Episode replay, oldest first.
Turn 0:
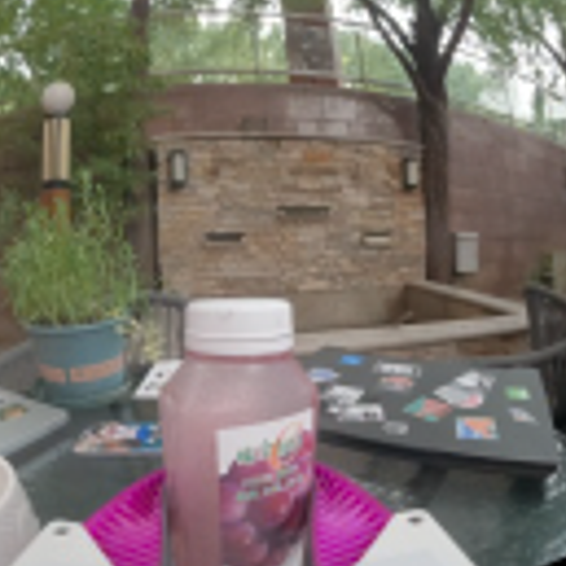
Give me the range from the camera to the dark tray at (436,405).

39.1 cm

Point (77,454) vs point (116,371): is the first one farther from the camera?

no

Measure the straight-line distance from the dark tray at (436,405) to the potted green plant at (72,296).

45.7 cm

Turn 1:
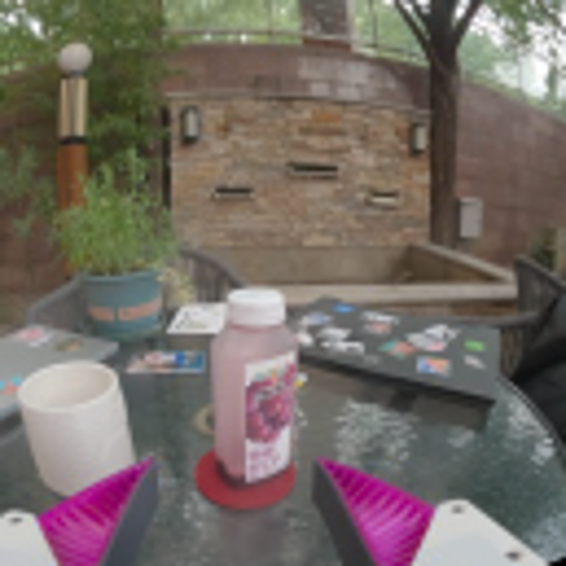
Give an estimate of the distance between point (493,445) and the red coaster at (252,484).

26.4 cm

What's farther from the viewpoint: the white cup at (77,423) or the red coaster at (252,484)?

the red coaster

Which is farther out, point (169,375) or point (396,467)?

point (169,375)

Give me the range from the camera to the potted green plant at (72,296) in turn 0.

43.1 cm

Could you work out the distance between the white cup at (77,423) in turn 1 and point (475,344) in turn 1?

55.0 cm

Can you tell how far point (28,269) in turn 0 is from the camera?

42.5 cm

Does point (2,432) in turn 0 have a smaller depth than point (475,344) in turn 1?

yes

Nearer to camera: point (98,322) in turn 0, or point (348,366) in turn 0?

point (98,322) in turn 0

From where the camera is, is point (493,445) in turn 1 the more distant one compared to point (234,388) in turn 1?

yes

